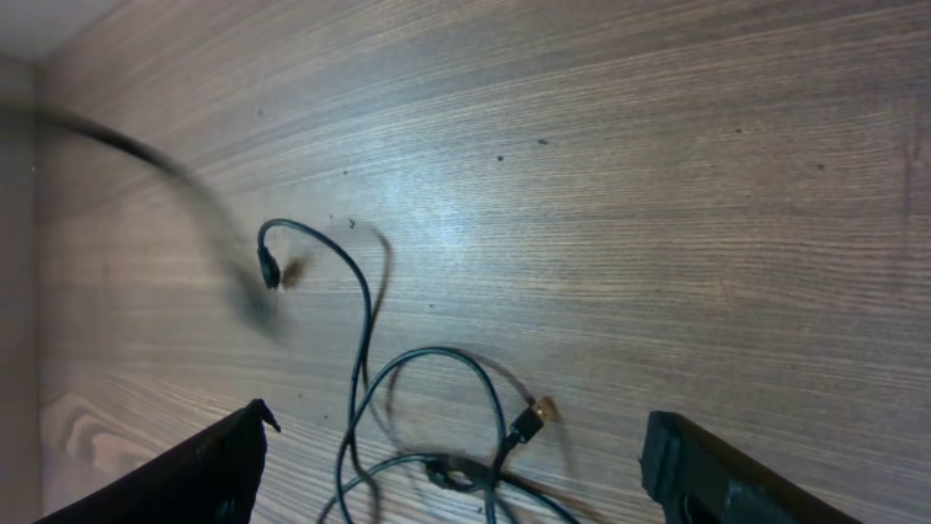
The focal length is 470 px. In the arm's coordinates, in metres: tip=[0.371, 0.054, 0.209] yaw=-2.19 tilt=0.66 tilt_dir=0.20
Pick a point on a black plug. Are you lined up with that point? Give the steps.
Black plug: pixel (266, 261)
Going straight down, the gripper lands at: (641, 322)
Error right in the image: about -0.355 m
Error up in the image: about 0.036 m
Image right, in the arm's axes = (cos(yaw), sin(yaw)) = (cos(-2.19), sin(-2.19)) = (-0.580, -0.814)
Image up, in the arm's axes = (-sin(yaw), cos(yaw)) = (0.814, -0.580)
Move = error right * image right + error up * image up = -0.355 * (-0.580, -0.814) + 0.036 * (0.814, -0.580) = (0.235, 0.268) m
New position = tip + move = (0.371, 0.054) + (0.235, 0.268) = (0.606, 0.322) m
Length of the move = sqrt(0.235^2 + 0.268^2) = 0.356 m
Lined up (within 0.02 m)? 0.356 >= 0.02, so no
